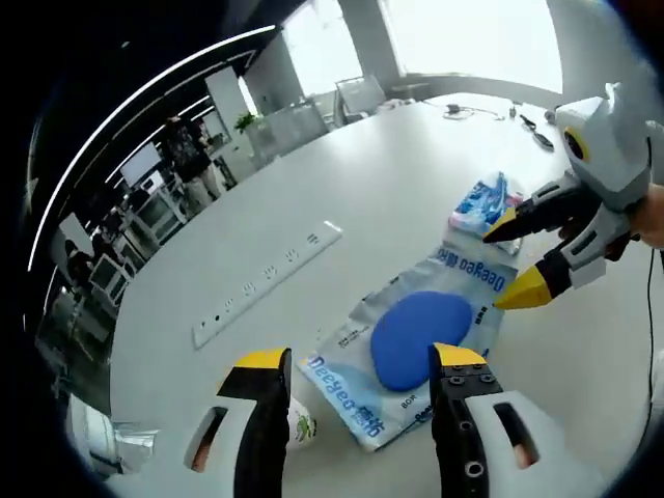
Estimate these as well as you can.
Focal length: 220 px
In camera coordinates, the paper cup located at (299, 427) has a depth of 11.7cm.
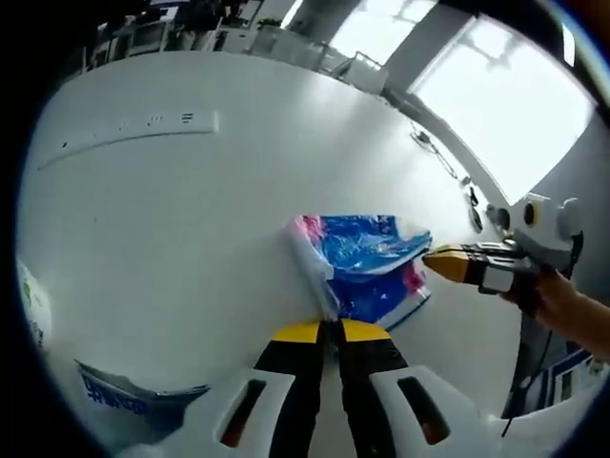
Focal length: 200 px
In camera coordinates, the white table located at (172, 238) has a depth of 10.7cm.
